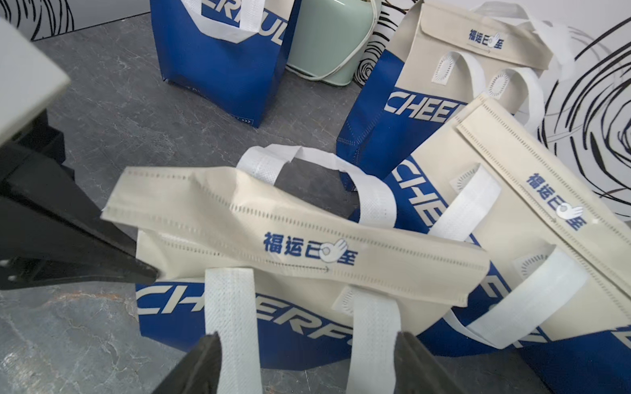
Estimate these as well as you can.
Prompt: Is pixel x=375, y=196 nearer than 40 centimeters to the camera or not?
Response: Yes

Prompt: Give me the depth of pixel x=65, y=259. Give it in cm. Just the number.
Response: 12.7

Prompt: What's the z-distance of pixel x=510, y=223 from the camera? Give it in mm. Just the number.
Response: 246

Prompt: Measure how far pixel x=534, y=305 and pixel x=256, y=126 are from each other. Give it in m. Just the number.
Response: 0.428

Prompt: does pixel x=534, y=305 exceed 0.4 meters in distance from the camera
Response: No

